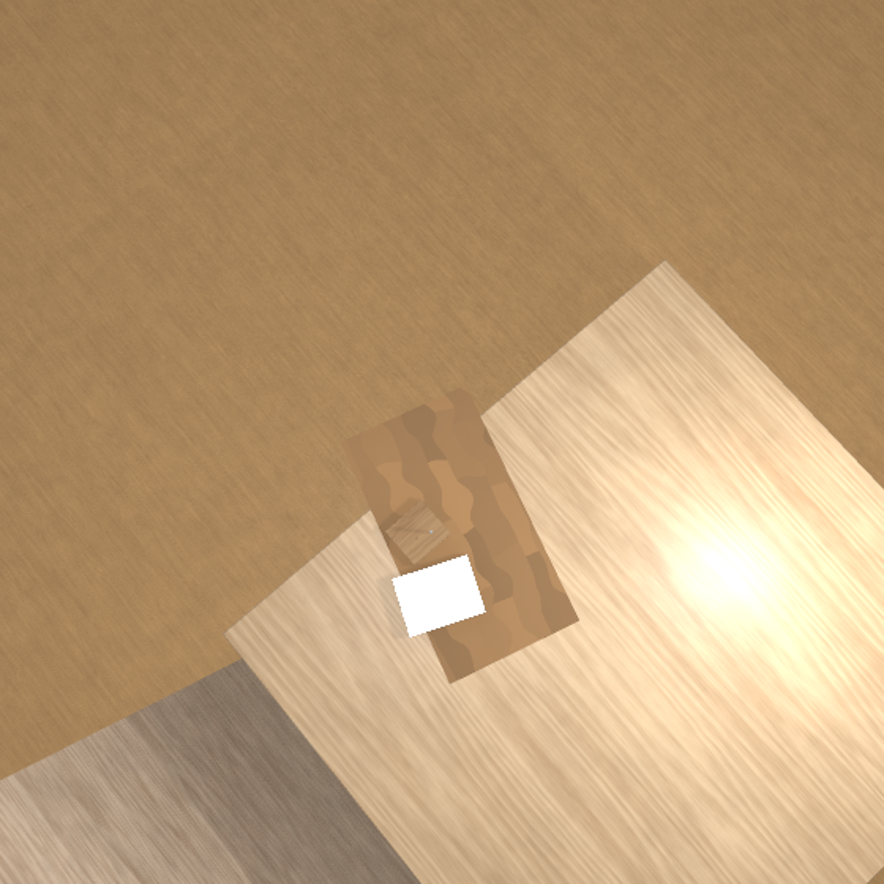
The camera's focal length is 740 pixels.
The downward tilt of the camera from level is 81 degrees.
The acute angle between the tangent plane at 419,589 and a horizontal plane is 0 degrees.
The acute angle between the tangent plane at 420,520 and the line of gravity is 90 degrees.
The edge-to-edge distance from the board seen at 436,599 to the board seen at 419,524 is 8 millimetres.
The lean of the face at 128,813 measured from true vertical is 0 degrees.
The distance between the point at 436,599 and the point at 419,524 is 114 millimetres.
